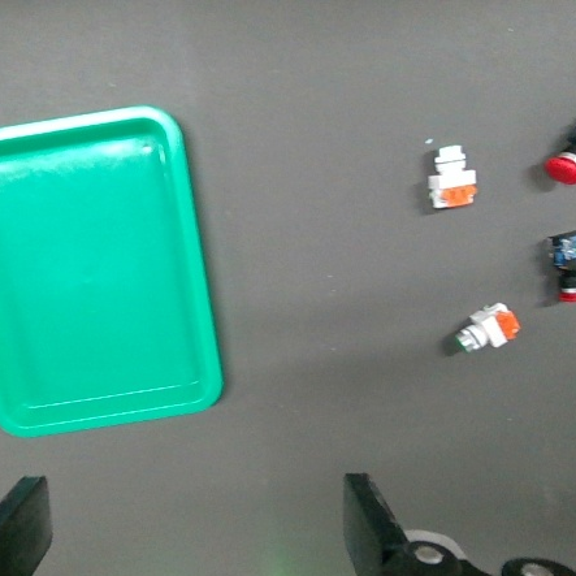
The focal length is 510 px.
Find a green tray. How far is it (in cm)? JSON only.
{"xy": [65, 224], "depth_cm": 54.5}
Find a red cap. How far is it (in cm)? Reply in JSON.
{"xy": [562, 169], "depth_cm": 52.7}
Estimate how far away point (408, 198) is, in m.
0.552
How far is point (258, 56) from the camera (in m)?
0.511
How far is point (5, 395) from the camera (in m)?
0.570
